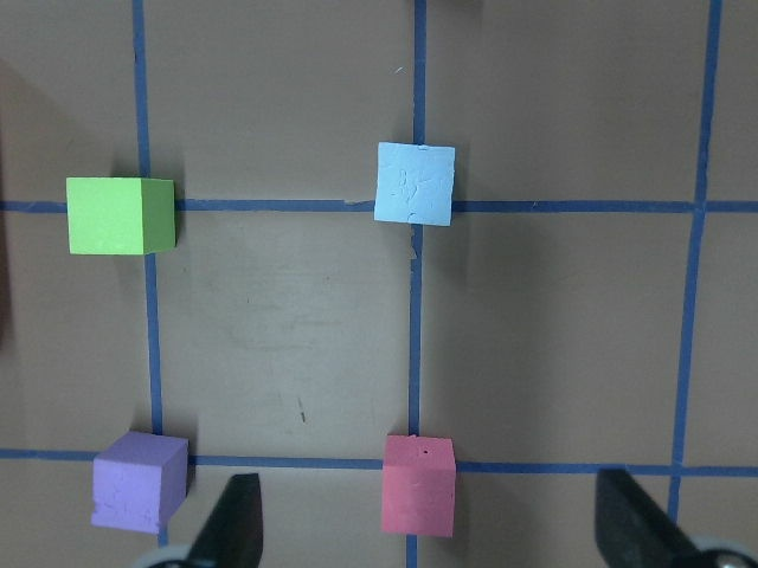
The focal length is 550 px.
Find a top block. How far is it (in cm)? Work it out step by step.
Position in the image: (120, 215)
Opposite edges: (120, 178), (120, 253)
Size in pixels = 253 - 178 = 75 px
Real size: about 5.9 cm
Depth = focal length * real size / size in pixels = 550 * 5.9 / 75 = 43.3 cm
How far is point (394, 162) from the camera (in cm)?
41.4
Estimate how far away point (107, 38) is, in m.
0.469
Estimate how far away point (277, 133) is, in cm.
47.4
